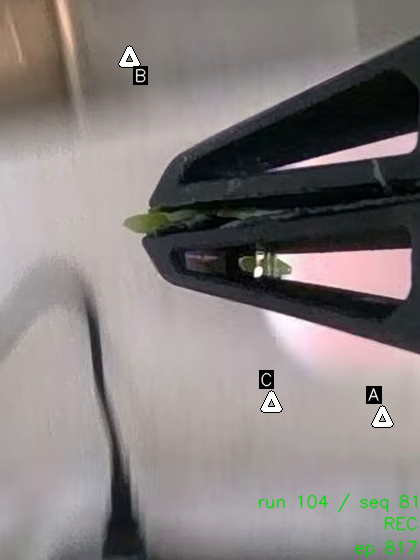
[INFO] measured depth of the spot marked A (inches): 18.3
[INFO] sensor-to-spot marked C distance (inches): 18.9
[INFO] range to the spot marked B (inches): 27.6
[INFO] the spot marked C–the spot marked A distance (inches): 2.6
